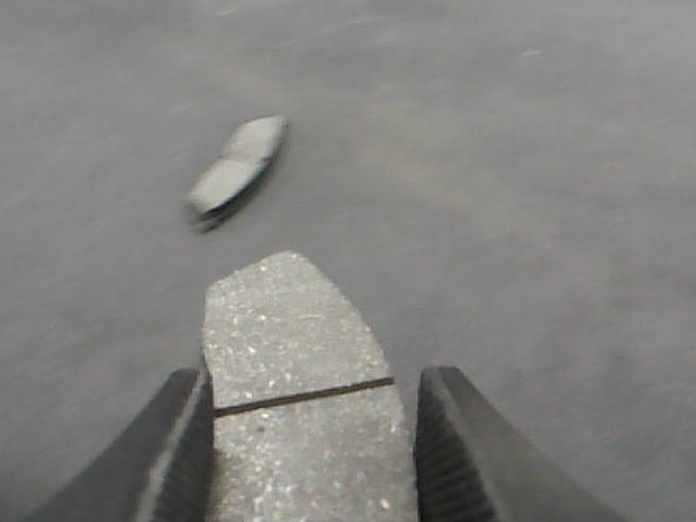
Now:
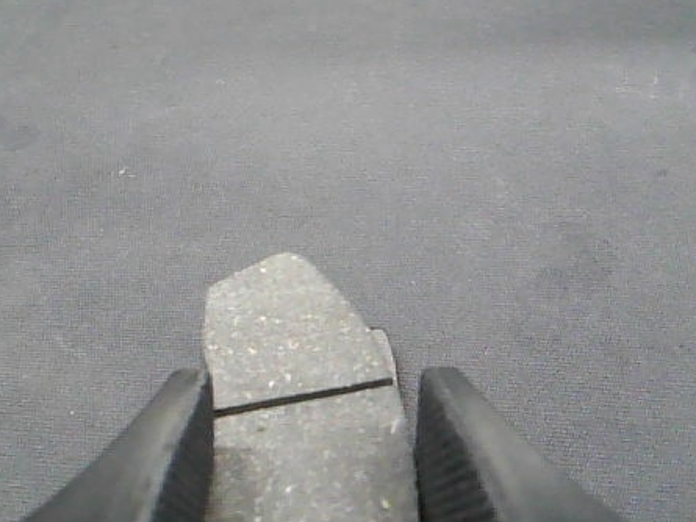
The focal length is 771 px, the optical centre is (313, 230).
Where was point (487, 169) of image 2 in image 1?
out of view
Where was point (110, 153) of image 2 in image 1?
[517, 37]
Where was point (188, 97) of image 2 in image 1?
[592, 1]
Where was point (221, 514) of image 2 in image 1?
moved
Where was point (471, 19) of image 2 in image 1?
out of view
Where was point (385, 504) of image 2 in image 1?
moved
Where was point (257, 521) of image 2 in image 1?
moved
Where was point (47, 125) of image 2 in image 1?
[456, 6]
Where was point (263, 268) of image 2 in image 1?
moved
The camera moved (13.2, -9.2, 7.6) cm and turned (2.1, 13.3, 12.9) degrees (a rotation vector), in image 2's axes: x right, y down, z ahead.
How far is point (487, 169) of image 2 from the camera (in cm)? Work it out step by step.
Same point in image 1: out of view, so can't triangulate
Estimated depth ~ 52.4 cm
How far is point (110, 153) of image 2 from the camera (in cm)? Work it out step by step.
Same point in image 1: (517, 37)
Lens distortion: small
Corrected for the turn = (517, 37) rotated by (-2.1, -13.3, -12.9) degrees = (291, 52)
Shift in x = 291 - 110 = 181 px
Pixels from centre = 291 - 313 = -22 px
Depth = (focal length * move right - pixels from centre * move ahead) / shift = (771 * 13.2 - (-22) * 7.6) / 181 = (10177.2 - (-167.2)) / 181 = 10344.4 / 181 = 57.2 cm
